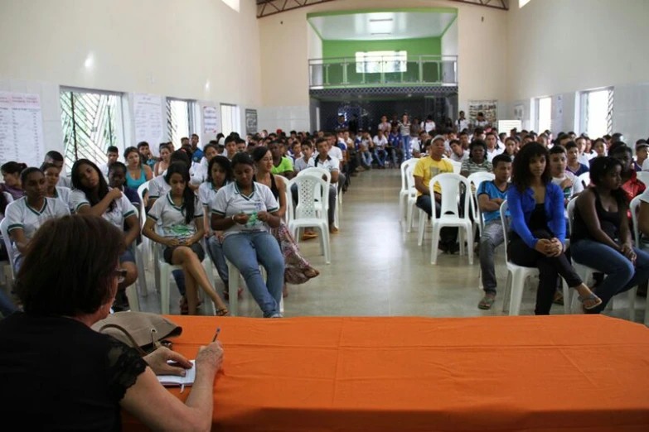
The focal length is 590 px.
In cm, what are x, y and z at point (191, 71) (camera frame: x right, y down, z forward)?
(-264, -287, 1168)

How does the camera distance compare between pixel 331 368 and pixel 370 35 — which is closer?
pixel 331 368

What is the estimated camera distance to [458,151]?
26.6 feet

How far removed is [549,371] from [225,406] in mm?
875

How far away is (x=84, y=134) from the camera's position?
8008 millimetres

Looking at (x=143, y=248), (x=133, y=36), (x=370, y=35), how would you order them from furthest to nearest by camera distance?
(x=370, y=35) → (x=133, y=36) → (x=143, y=248)

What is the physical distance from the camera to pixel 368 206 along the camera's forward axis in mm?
9227

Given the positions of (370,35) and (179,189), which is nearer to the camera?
(179,189)

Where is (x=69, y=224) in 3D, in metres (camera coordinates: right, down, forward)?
(-0.57, 0.02, 1.31)

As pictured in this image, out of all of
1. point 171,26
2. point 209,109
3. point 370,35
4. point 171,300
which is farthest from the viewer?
point 370,35

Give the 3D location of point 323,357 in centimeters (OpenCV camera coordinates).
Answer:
(0, 41, 172)

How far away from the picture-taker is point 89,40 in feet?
25.5

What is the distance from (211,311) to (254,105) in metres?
13.7

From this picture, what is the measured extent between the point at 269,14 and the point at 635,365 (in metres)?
17.4

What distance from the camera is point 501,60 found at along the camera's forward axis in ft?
58.5

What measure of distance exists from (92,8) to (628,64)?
333 inches

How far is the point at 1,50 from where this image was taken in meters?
6.00

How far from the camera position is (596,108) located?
39.2ft

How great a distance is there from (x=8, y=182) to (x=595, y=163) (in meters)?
4.57

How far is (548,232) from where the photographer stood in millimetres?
3688

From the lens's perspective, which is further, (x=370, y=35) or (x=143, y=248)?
(x=370, y=35)

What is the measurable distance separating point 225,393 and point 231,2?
15.0 metres

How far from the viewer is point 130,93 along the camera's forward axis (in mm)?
8914
